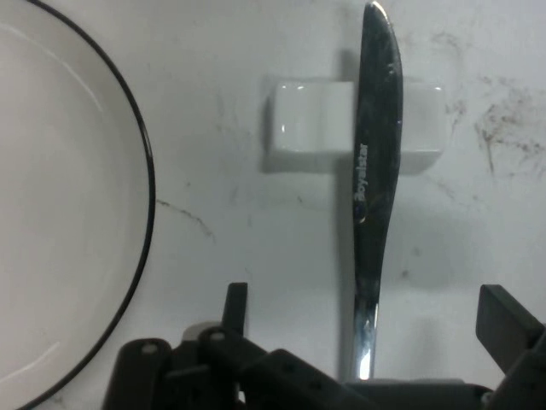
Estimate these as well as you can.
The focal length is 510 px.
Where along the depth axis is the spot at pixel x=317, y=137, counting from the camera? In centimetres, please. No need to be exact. Around 22 cm.
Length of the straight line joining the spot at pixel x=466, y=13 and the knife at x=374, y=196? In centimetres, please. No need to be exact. Around 10 cm.
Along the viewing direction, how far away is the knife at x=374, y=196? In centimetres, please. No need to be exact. Around 22 cm.
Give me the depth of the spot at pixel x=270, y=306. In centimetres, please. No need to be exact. Around 23 cm.
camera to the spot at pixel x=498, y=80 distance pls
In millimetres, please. Around 238 mm.
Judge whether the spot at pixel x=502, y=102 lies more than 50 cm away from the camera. No.
